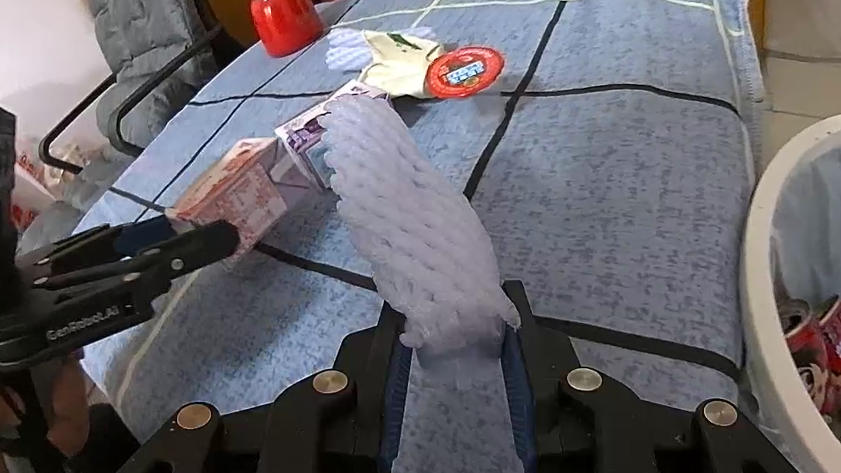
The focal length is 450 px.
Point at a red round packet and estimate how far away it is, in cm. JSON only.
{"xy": [460, 72], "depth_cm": 26.3}
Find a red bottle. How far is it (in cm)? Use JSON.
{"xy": [285, 16], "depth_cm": 51.4}
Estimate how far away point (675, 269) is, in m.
0.168
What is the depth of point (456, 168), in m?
0.265
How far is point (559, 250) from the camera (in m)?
0.197
